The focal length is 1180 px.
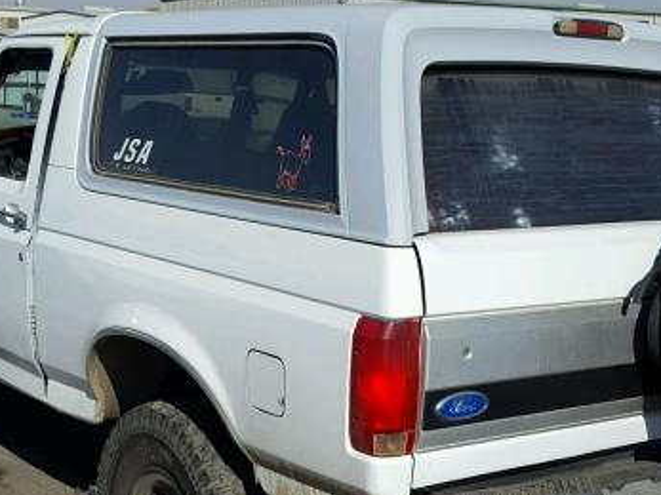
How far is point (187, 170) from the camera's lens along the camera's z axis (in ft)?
12.4

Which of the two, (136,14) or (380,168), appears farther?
(136,14)

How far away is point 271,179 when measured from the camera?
3.44m

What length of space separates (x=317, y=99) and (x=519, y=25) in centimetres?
63

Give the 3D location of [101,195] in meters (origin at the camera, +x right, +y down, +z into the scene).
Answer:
(-0.77, -0.18, 3.99)

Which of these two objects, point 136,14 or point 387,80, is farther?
point 136,14

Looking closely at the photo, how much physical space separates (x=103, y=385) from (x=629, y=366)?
69.9 inches

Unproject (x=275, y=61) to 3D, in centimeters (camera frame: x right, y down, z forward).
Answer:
(-16, -55, 356)

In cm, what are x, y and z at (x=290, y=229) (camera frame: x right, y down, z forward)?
(-11, -5, 325)

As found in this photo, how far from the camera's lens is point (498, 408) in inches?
123

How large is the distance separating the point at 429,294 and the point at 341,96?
2.03 feet

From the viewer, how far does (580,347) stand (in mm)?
3265

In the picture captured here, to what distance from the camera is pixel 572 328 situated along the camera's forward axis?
128 inches

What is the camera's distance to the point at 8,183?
4501 millimetres

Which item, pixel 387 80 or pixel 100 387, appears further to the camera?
pixel 100 387

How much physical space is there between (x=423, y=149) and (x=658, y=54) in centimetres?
108

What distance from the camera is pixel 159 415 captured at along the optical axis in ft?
12.1

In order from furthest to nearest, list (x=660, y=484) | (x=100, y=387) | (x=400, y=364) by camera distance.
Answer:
(x=100, y=387) → (x=660, y=484) → (x=400, y=364)

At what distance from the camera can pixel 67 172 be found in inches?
164

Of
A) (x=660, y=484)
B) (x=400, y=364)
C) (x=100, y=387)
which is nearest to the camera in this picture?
(x=400, y=364)

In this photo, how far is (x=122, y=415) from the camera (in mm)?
3973

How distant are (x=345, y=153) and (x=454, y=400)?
2.33ft

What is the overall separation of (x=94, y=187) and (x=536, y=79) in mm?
1536
